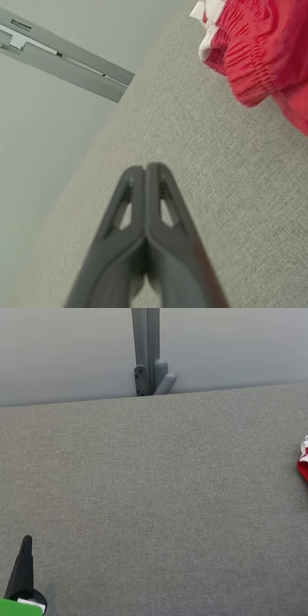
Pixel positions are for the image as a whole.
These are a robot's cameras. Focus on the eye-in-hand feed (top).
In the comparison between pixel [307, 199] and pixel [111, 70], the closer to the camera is pixel [307, 199].
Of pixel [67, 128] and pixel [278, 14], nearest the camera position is pixel [278, 14].
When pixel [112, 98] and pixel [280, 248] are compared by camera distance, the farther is pixel [112, 98].
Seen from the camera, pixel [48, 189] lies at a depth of 93.9 cm.
